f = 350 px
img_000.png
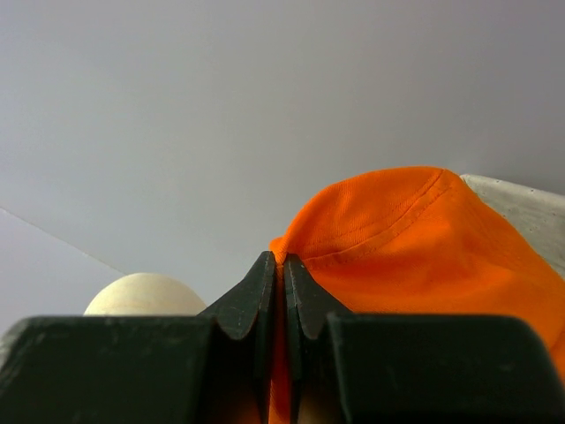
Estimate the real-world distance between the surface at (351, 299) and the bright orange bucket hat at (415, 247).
I'd say 5.1 cm.

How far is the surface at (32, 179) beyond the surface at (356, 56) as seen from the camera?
by 33.1 cm

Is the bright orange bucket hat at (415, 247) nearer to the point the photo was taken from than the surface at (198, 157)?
yes

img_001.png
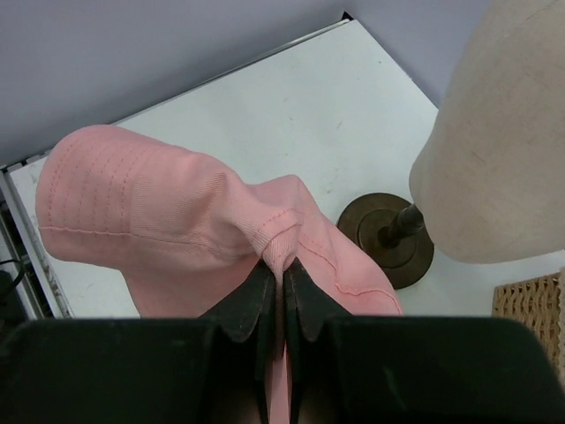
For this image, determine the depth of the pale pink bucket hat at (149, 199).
Roughly 14.4 cm.

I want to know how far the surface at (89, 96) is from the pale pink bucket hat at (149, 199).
Best guess: 50.8 cm.

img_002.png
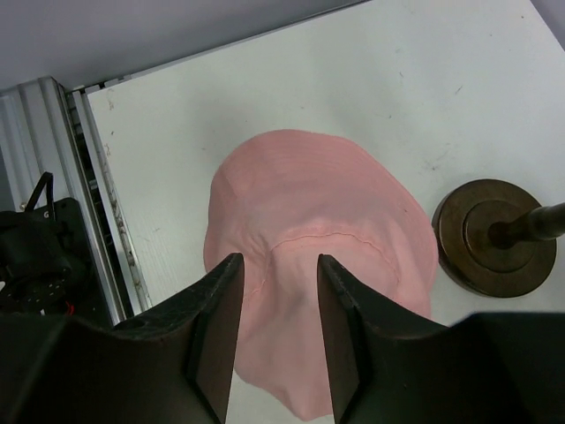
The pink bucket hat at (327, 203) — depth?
It's roughly 23.0 cm from the lens.

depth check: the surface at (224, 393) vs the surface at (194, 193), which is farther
The surface at (194, 193) lies farther out.

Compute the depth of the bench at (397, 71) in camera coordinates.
Roughly 51.6 cm from the viewpoint.

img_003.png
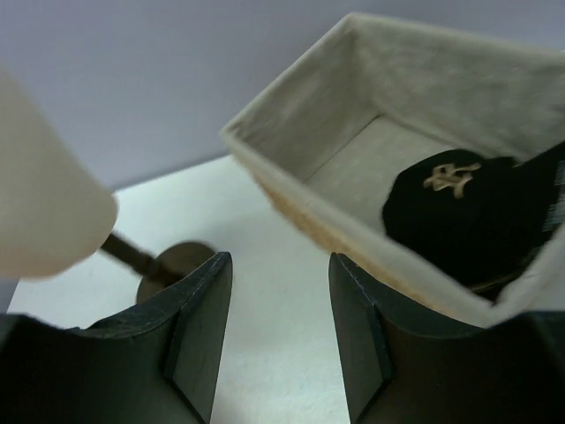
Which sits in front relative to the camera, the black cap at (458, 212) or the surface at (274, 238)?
It's the black cap at (458, 212).

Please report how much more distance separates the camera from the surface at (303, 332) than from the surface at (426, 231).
My estimate is 10.2 cm.

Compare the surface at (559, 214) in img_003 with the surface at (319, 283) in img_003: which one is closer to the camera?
The surface at (559, 214) in img_003 is nearer.

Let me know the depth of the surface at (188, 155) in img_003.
68.2 cm or so.

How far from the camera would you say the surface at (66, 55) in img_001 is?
The surface at (66, 55) in img_001 sits about 47.3 cm away.

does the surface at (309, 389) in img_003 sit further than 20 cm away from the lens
yes

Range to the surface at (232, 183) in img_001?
Roughly 13.4 cm.

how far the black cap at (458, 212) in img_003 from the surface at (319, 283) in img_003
21.0 cm or so.

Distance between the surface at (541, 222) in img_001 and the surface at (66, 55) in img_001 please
I'd say 56.9 cm.

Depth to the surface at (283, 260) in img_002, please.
About 20.4 cm from the camera.

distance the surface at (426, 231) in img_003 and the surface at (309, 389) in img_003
My estimate is 22.7 cm.

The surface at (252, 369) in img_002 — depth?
Depth: 23.4 cm.

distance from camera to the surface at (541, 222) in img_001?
Looks like 20.0 cm.

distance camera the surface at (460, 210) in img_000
Close to 21.1 cm.

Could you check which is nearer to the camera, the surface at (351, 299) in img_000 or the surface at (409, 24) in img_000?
The surface at (351, 299) in img_000 is the nearer one.

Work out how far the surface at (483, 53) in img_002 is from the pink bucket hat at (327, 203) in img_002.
Approximately 47.0 cm.

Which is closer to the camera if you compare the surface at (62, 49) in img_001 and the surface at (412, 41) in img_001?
The surface at (62, 49) in img_001 sits closer.

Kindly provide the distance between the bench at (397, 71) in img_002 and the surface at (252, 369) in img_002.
Roughly 46.5 cm in a straight line.

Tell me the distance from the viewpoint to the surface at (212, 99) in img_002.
Roughly 49.9 cm.

